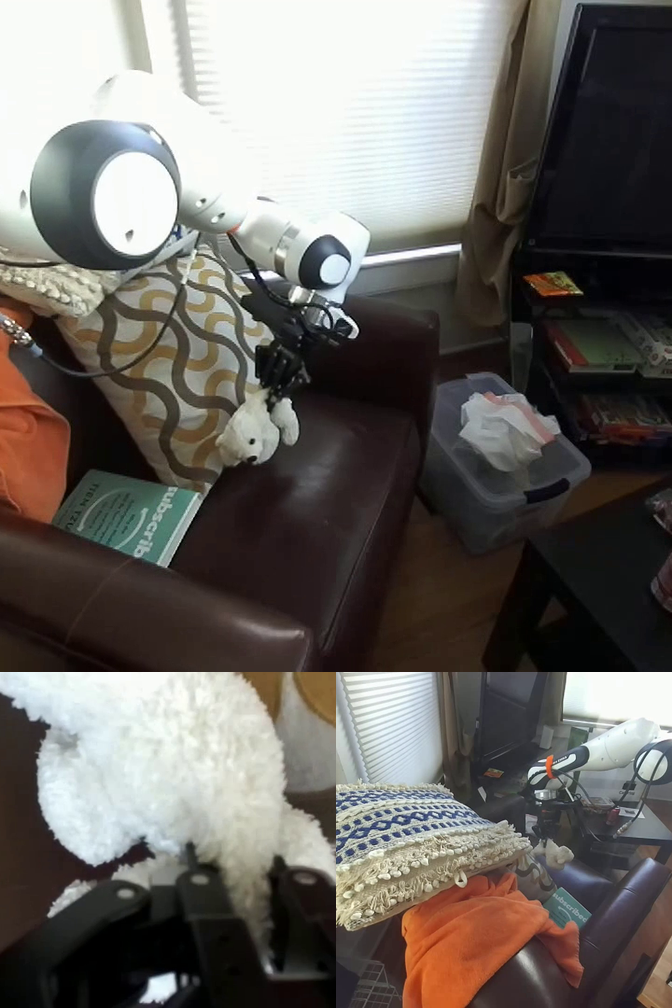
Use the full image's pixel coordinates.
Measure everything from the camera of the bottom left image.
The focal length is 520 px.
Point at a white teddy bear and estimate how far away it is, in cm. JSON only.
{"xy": [155, 736], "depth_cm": 14.9}
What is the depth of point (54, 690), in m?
0.152
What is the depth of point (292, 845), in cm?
14.9
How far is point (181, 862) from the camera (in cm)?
14.9
